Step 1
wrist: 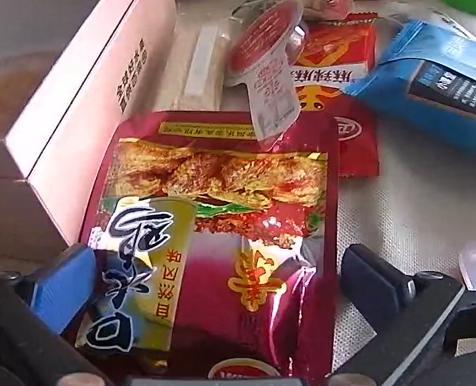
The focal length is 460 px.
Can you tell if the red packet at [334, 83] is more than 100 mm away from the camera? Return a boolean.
True
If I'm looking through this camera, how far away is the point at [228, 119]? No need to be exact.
Around 200 mm
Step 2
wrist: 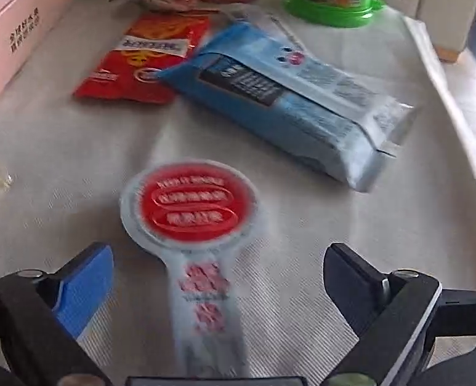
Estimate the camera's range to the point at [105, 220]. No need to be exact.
Around 205 mm
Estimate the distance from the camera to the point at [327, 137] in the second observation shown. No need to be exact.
Around 238 mm
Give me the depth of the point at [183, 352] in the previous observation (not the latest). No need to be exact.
Around 136 mm
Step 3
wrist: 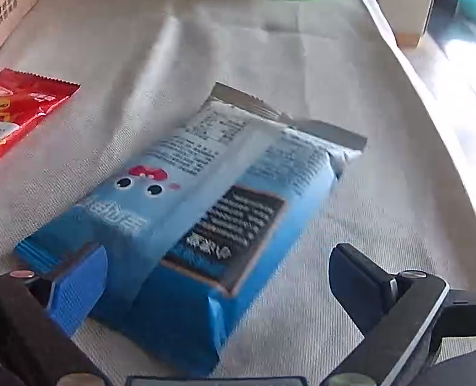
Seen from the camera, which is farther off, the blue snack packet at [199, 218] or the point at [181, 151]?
The point at [181, 151]
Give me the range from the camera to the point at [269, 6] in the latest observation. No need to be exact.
Around 391 mm
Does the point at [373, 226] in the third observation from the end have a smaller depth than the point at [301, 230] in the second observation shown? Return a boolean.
True
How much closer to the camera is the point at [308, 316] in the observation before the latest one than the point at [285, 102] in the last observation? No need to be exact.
99 mm
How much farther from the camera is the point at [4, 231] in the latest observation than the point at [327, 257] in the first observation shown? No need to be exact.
26 mm
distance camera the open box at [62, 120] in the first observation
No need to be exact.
Around 159 mm
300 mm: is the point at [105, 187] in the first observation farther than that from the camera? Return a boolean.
False
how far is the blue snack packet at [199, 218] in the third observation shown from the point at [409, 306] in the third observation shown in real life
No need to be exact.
Around 109 mm
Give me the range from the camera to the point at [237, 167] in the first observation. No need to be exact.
Around 179 mm
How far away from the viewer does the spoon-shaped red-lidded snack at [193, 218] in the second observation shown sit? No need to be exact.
Around 192 mm
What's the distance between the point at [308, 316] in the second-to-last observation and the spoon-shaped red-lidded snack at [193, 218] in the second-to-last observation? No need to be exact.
Around 62 mm
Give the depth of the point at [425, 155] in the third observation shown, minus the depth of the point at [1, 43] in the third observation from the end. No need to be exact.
-71 mm
